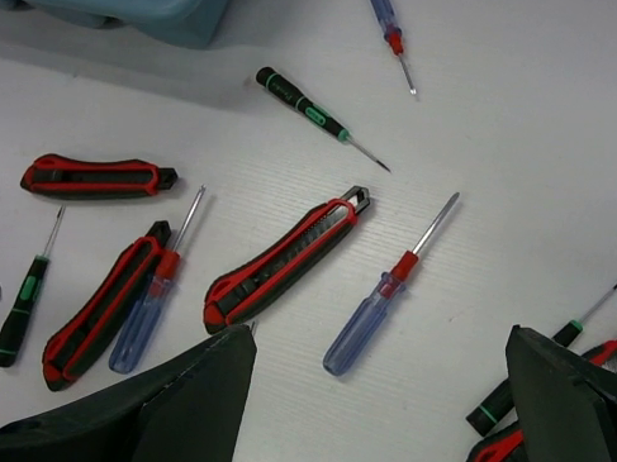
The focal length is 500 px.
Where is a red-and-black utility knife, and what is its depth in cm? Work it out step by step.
Position in the image: (245, 291)
Opposite edges: (204, 320), (369, 198)
Size in the image = √((369 − 204)² + (320 − 198)²) = 205 px
Physical size ≈ 15.4 cm
Distance = focal length × physical size ÷ size in the image = 500 × 15.4 ÷ 205 = 37.6 cm
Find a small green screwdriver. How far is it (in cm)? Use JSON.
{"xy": [267, 76], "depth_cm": 41.5}
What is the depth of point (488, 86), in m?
0.387
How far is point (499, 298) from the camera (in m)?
0.348
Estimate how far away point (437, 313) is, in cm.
35.4
